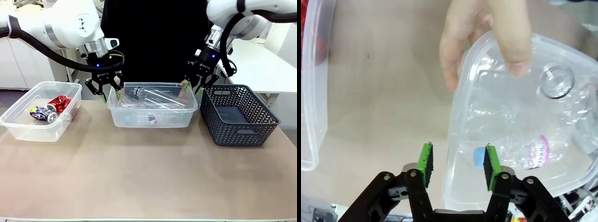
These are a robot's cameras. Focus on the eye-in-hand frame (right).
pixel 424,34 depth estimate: 0.259 metres.
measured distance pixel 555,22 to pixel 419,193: 0.359 metres.
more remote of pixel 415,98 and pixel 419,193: Pixel 415,98.
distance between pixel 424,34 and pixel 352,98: 0.168 metres.
